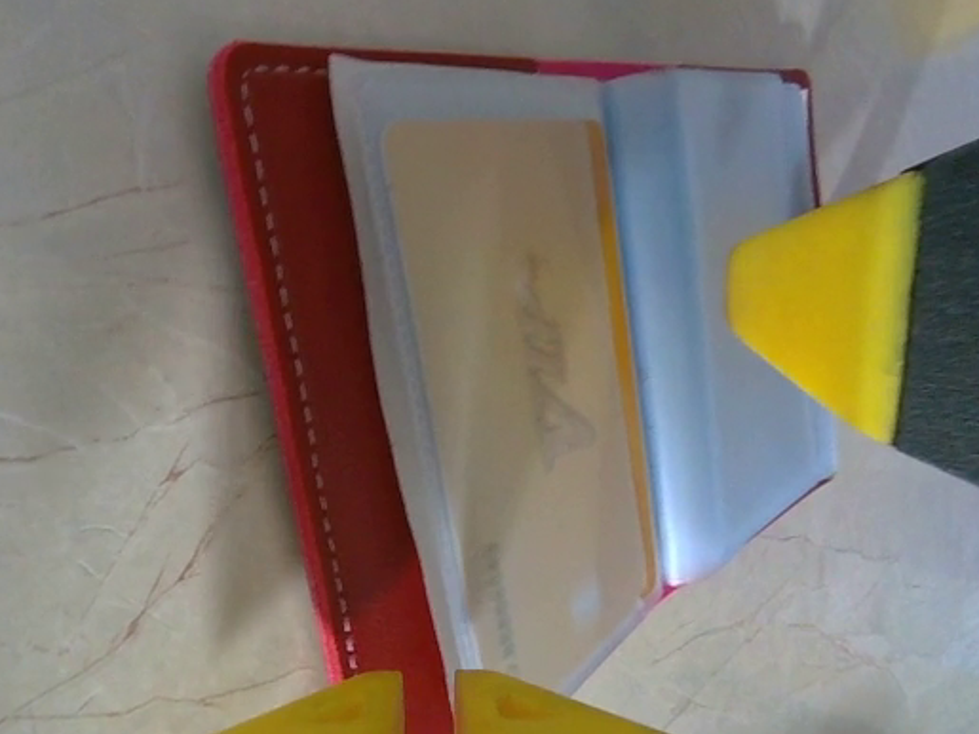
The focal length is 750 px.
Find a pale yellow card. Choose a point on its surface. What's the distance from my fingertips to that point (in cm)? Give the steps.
Where the fingertips would meet: at (429, 711), depth ≈ 9.3 cm
Pale yellow card: at (499, 202), depth ≈ 10.3 cm
Forward = object depth − fingertip depth = 10.3 − 9.3 = 1.0 cm
Right of the fingertips ≈ 1.0 cm
Down from the fingertips ≈ -6.7 cm
Total distance = √(forward² + right² + down²) = √(1.0² + 1.0² + (-6.7)²) = 6.8 cm
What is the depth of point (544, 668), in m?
0.111
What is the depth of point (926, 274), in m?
0.092
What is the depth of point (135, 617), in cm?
8.7
